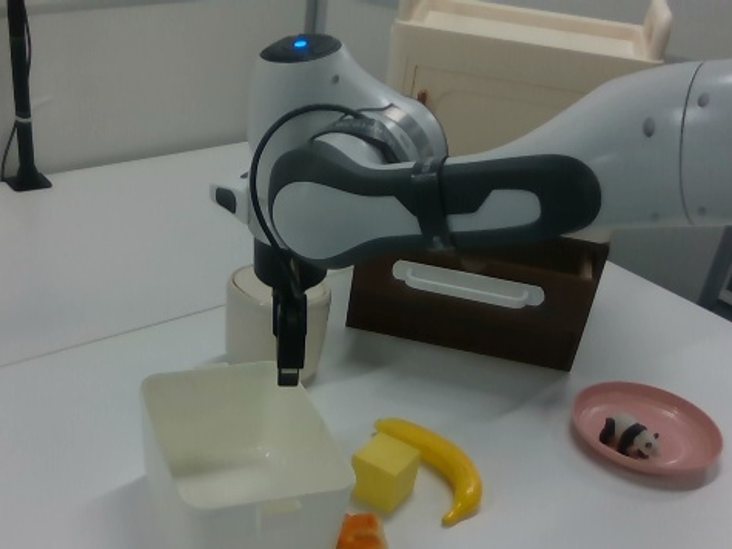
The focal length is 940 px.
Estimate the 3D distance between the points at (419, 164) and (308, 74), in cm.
14.8
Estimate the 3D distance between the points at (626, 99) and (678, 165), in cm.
5.7
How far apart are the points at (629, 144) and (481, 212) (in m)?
0.10
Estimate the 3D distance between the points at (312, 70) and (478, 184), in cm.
19.6
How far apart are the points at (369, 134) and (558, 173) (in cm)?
17.0
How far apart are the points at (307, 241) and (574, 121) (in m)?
0.21
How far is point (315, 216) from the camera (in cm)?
71.2
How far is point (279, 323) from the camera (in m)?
0.90
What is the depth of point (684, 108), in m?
0.61
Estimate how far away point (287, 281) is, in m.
0.91
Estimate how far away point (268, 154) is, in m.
0.82
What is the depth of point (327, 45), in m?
0.78
